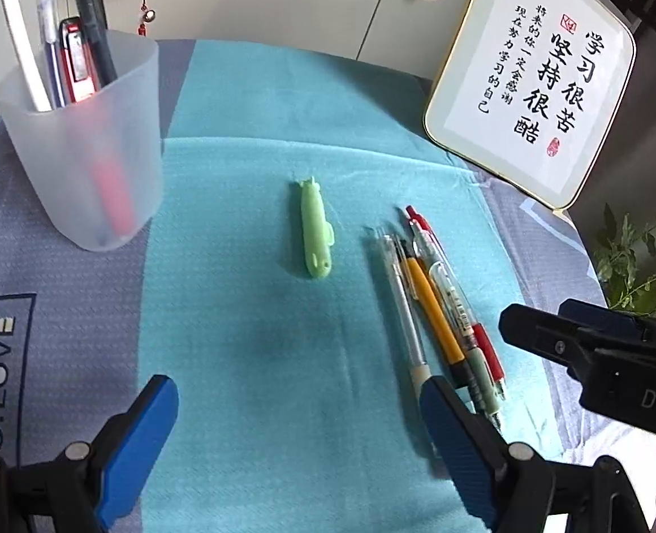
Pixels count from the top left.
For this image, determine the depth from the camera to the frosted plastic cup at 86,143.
The distance between the lens and the frosted plastic cup at 86,143 is 102 mm.
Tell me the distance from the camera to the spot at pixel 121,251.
The spot at pixel 121,251 has a depth from the camera of 162 mm.
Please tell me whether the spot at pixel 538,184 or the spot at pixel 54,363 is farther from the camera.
Depth comparison of the spot at pixel 538,184 and the spot at pixel 54,363: the farther is the spot at pixel 538,184.
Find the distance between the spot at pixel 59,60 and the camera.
The spot at pixel 59,60 is at a depth of 104 mm.
